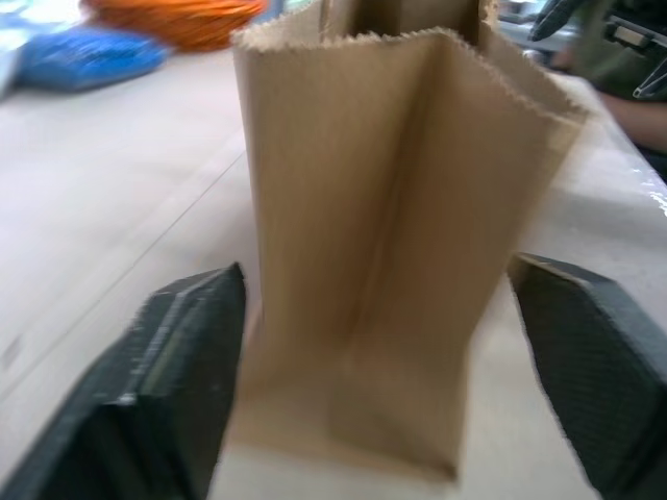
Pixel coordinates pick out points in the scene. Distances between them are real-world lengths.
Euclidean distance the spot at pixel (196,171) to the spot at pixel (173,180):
2.1 cm
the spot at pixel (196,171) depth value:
31.9 cm
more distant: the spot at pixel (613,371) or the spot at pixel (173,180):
the spot at pixel (173,180)
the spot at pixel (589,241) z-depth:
28.5 cm
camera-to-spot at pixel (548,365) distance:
8.2 cm
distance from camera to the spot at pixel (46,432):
5.7 cm
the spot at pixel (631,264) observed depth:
26.8 cm
